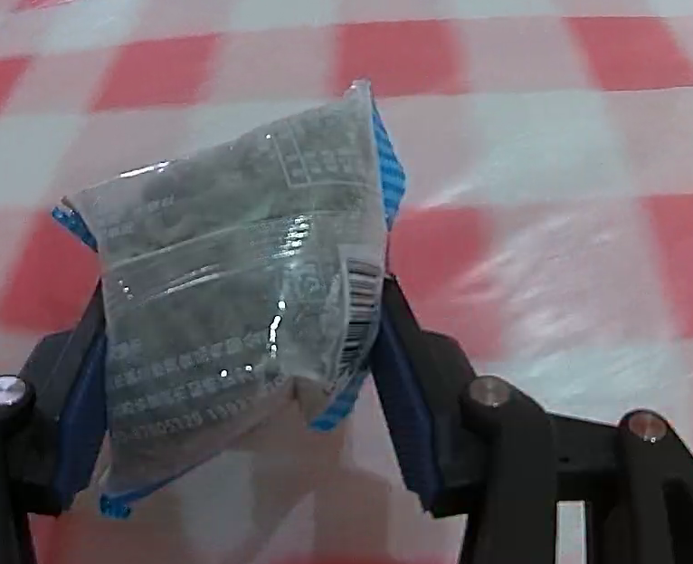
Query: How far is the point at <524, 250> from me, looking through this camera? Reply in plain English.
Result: Somewhere near 169 mm.
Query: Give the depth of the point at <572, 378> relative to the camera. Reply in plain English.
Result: 146 mm from the camera.
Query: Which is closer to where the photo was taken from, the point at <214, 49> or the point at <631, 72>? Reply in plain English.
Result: That would be the point at <631, 72>.
